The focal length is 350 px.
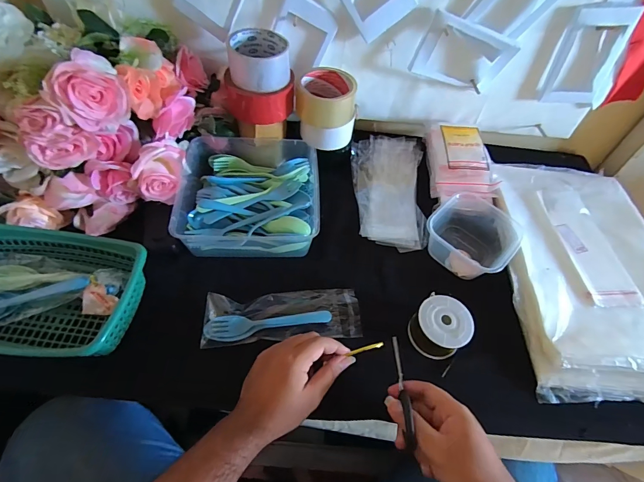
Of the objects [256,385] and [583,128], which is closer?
[256,385]

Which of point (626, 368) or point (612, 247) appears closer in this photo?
point (626, 368)

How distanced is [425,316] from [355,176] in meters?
0.28

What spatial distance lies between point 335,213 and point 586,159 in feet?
1.90

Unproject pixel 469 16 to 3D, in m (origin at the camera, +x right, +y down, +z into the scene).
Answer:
(0.220, -0.336, 0.517)

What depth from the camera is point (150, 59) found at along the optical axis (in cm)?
45.7

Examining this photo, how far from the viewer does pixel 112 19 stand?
1.593 ft

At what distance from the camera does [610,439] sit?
1.351 ft

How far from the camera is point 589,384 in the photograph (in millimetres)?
425

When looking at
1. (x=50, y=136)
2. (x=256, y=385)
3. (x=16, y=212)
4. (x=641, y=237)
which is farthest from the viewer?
(x=641, y=237)

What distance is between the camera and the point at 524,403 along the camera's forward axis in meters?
0.43

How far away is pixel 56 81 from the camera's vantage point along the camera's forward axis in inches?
14.84

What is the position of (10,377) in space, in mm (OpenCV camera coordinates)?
(-436, 191, 485)

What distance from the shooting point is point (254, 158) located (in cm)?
63.2

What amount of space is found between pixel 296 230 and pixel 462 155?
0.32 meters

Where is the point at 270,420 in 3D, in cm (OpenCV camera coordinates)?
(-5.1, 17.9, 34.5)

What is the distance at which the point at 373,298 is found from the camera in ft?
1.62

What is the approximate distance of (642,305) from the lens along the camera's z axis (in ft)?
1.56

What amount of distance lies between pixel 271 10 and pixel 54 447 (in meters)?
0.66

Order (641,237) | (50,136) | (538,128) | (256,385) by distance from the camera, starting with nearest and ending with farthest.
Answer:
(256,385), (50,136), (641,237), (538,128)

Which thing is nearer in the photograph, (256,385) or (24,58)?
(256,385)

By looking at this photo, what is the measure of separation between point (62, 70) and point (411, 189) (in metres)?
0.51

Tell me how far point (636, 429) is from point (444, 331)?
0.836 feet
